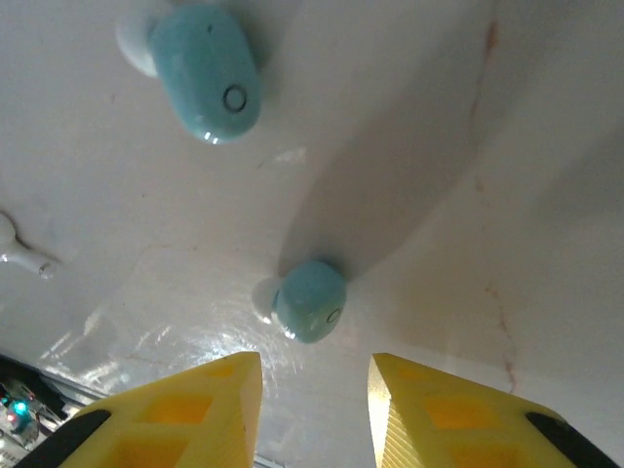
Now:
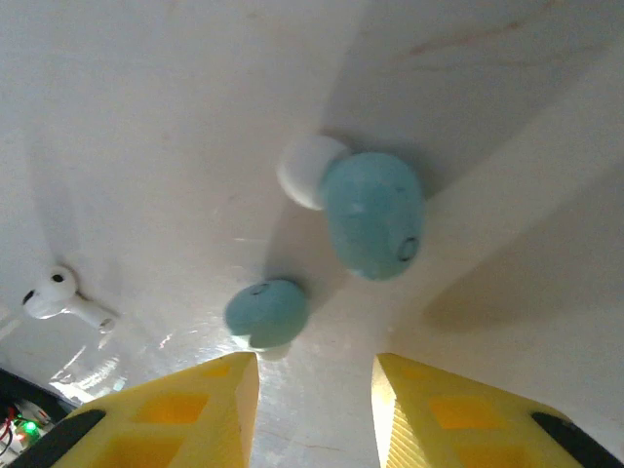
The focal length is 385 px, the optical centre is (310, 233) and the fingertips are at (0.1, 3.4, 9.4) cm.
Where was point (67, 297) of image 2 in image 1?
[5, 243]
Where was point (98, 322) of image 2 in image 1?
[38, 266]
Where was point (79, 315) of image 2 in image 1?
[21, 263]
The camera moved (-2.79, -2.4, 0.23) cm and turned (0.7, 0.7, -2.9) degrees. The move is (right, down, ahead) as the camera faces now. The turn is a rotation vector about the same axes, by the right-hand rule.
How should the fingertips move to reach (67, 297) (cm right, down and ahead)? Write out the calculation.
Match in image 1: (5, 243)
Lens distortion: small
Without the rotation = (5, 243) rotated by (-0.7, -0.7, 2.9) degrees = (-3, 232)
Shift in x = -3 - 67 = -70 px
Pixels from centre = -3 - 310 = -313 px
Depth = (focal length * move right - pixels from centre * move ahead) / shift = (385 * (-2.79) - (-313) * 0.23) / (-70) = (-1074.15 - (-71.99)) / (-70) = -1002.16 / (-70) = 14.3 cm
Right of the camera = (x - centre x) * depth / focal length = (67 - 310) * 14.3 / 385 = -9.0 cm
Down from the camera = (y - centre y) * depth / focal length = (297 - 233) * 14.3 / 385 = 2.4 cm
Offset = (right, down, depth) - fingertips = (-9.0, 2.4, 14.3) - (0.1, 3.4, 9.4) = (-9.1, -1.0, 4.9) cm
Between the fingers? no
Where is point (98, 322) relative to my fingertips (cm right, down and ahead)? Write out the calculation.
Match in image 1: (38, 266)
Lens distortion: small
Without the rotation = (38, 266) rotated by (-0.7, -0.7, 2.9) degrees = (29, 257)
Shift in x = 29 - 98 = -69 px
Pixels from centre = 29 - 310 = -281 px
Depth = (focal length * move right - pixels from centre * move ahead) / shift = (385 * (-2.79) - (-281) * 0.23) / (-69) = (-1074.15 - (-64.63)) / (-69) = -1009.52 / (-69) = 14.6 cm
Right of the camera = (x - centre x) * depth / focal length = (98 - 310) * 14.6 / 385 = -8.0 cm
Down from the camera = (y - centre y) * depth / focal length = (322 - 233) * 14.6 / 385 = 3.4 cm
Offset = (right, down, depth) - fingertips = (-8.0, 3.4, 14.6) - (0.1, 3.4, 9.4) = (-8.1, 0.0, 5.2) cm
Between the fingers? no
